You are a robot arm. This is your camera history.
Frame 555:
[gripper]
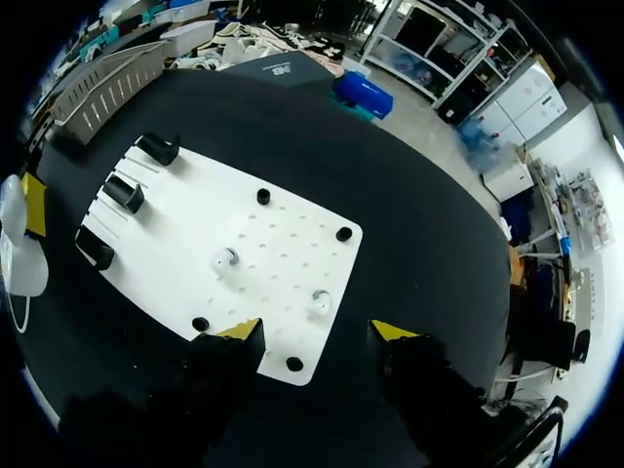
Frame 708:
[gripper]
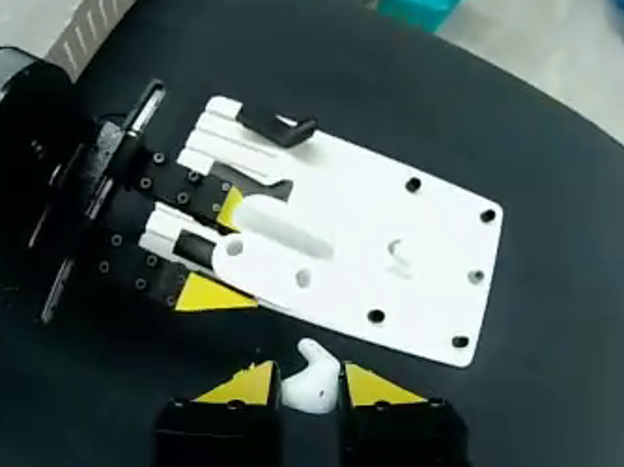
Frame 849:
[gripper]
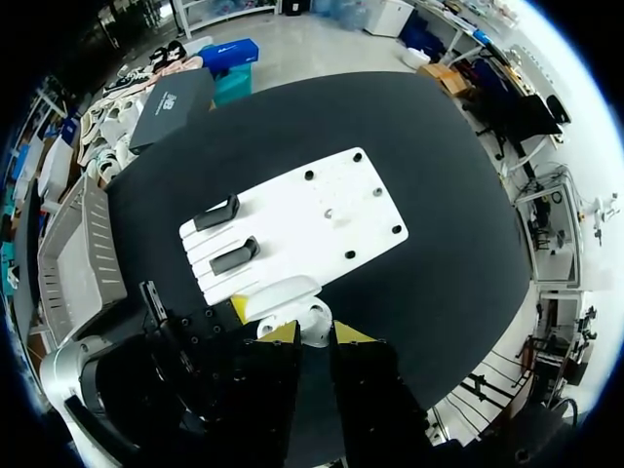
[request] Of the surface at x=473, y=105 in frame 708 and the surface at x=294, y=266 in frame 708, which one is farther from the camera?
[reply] The surface at x=473, y=105 in frame 708
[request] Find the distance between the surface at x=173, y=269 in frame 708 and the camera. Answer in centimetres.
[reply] Around 17.1 cm
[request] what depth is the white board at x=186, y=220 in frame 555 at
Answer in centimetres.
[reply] Around 15.6 cm
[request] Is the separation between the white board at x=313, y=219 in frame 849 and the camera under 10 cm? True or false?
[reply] False
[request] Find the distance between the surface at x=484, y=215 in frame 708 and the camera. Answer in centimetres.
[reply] Around 34.3 cm
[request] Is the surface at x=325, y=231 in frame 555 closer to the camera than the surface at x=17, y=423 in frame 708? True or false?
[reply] True
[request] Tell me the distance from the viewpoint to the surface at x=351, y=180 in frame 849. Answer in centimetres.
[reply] Around 28.2 cm
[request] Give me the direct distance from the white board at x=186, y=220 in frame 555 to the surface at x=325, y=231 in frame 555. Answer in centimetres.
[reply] Around 12.9 cm
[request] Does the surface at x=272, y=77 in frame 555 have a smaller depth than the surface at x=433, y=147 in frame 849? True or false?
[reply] False
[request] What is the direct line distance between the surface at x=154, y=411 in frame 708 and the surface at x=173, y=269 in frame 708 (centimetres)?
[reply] Around 18.0 cm
